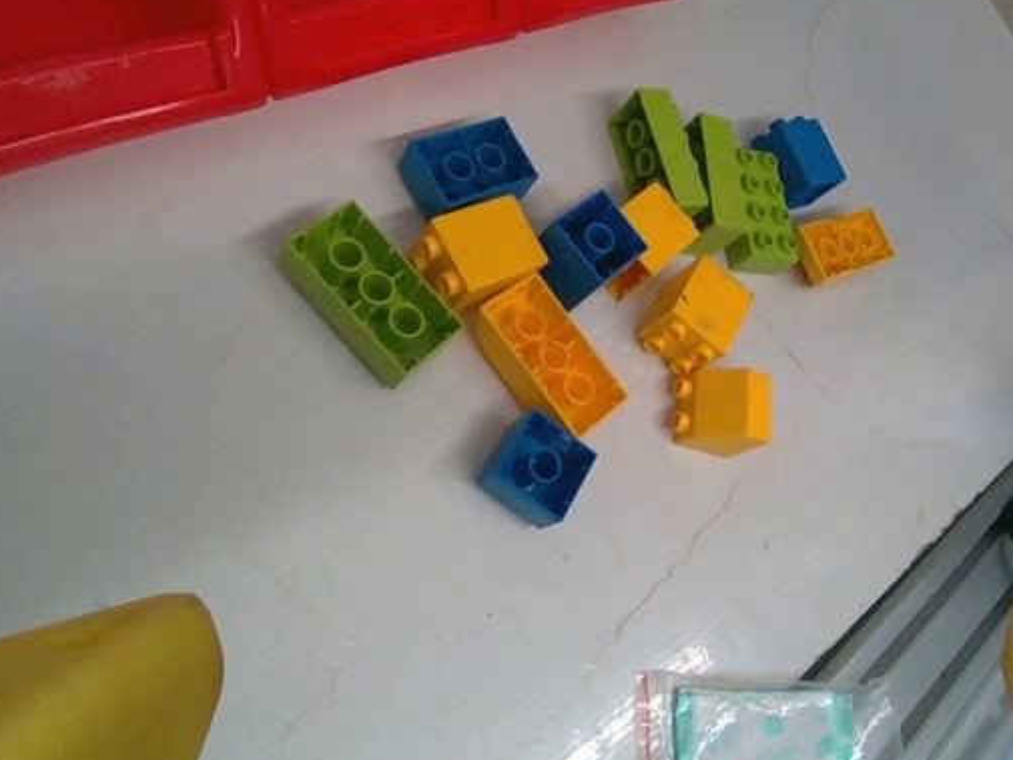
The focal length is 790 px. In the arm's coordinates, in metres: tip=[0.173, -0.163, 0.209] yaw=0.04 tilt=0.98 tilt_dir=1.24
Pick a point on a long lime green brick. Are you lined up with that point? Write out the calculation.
Long lime green brick: pixel (362, 285)
Where the gripper would land if lowered straight down: (313, 680)
Error right in the image ≈ -0.006 m (measured parallel to the ground, though from here the point appears right of the landing spot)
Error up in the image ≈ 0.131 m
Image right, in the arm's axes = (cos(yaw), sin(yaw)) = (cos(0.04), sin(0.04)) = (0.999, 0.040)
Image up, in the arm's axes = (-sin(yaw), cos(yaw)) = (-0.040, 0.999)
Move = error right × image right + error up × image up = -0.006 × (0.999, 0.040) + 0.131 × (-0.040, 0.999) = (-0.011, 0.131) m
New position = tip + move = (0.173, -0.163) + (-0.011, 0.131) = (0.162, -0.032) m
Distance to move = √((-0.011)² + 0.131²) = 0.131 m
Lined up (within 0.02 m)? 0.131 ≥ 0.02, so no
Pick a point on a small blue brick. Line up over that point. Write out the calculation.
Small blue brick: pixel (536, 472)
Where the gripper would land if lowered straight down: (313, 680)
Error right in the image ≈ 0.071 m
Error up in the image ≈ 0.075 m
Image right, in the arm's axes = (cos(yaw), sin(yaw)) = (cos(0.04), sin(0.04)) = (0.999, 0.040)
Image up, in the arm's axes = (-sin(yaw), cos(yaw)) = (-0.040, 0.999)
Move = error right × image right + error up × image up = 0.071 × (0.999, 0.040) + 0.075 × (-0.040, 0.999) = (0.068, 0.078) m
New position = tip + move = (0.173, -0.163) + (0.068, 0.078) = (0.241, -0.085) m
Distance to move = √(0.068² + 0.078²) = 0.103 m
Already lined up (within 0.02 m)? 0.103 ≥ 0.02, so no
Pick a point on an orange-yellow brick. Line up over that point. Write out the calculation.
Orange-yellow brick: pixel (530, 339)
Where the gripper would land if lowered straight down: (313, 680)
Error right in the image ≈ 0.062 m
Error up in the image ≈ 0.126 m
Image right, in the arm's axes = (cos(yaw), sin(yaw)) = (cos(0.04), sin(0.04)) = (0.999, 0.040)
Image up, in the arm's axes = (-sin(yaw), cos(yaw)) = (-0.040, 0.999)
Move = error right × image right + error up × image up = 0.062 × (0.999, 0.040) + 0.126 × (-0.040, 0.999) = (0.057, 0.128) m
New position = tip + move = (0.173, -0.163) + (0.057, 0.128) = (0.230, -0.035) m
Distance to move = √(0.057² + 0.128²) = 0.140 m
Already lined up (within 0.02 m)? 0.140 ≥ 0.02, so no
